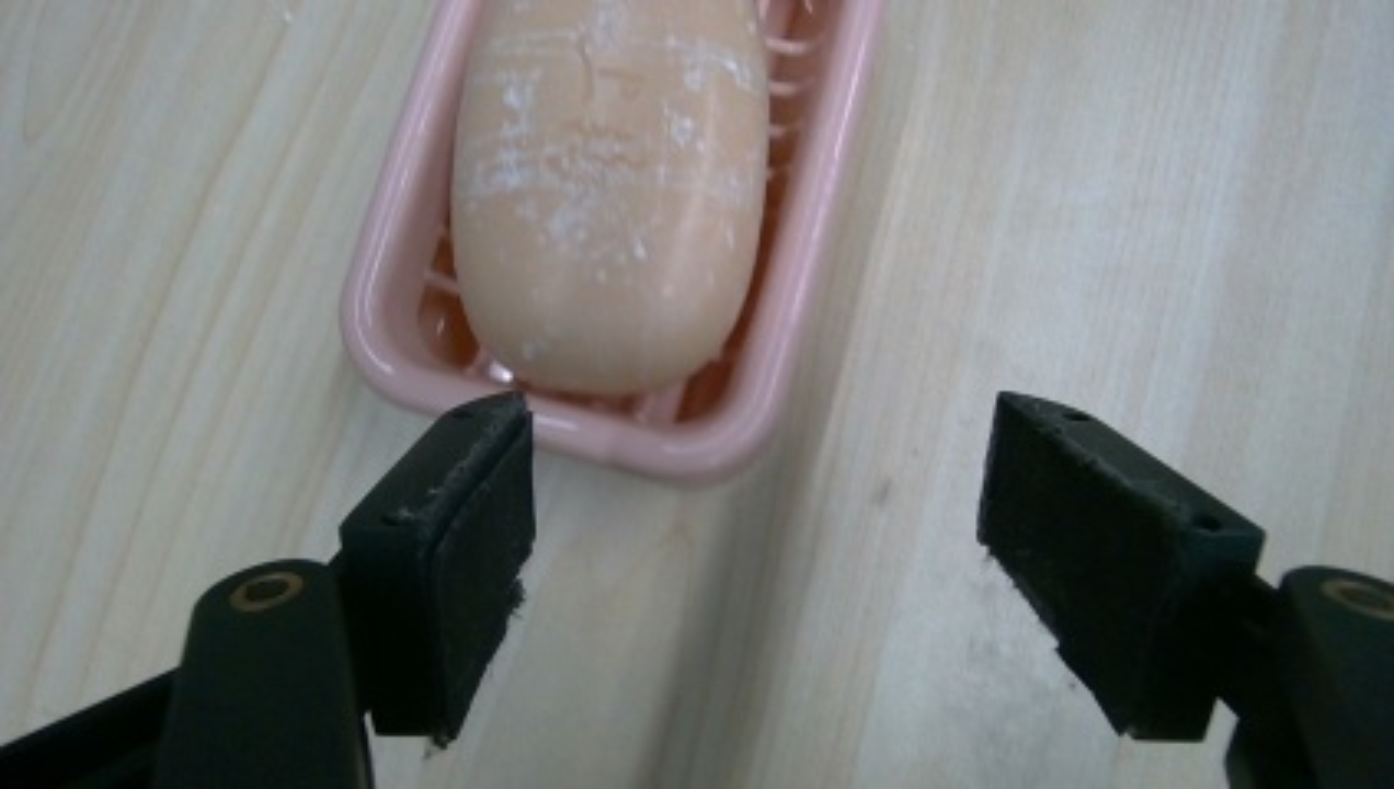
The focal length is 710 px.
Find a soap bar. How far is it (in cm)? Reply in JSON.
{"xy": [613, 133], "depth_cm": 12.4}
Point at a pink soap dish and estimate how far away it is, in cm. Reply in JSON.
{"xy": [678, 435], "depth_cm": 12.6}
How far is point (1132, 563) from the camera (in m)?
0.070
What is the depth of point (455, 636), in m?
0.070
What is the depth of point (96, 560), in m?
0.162
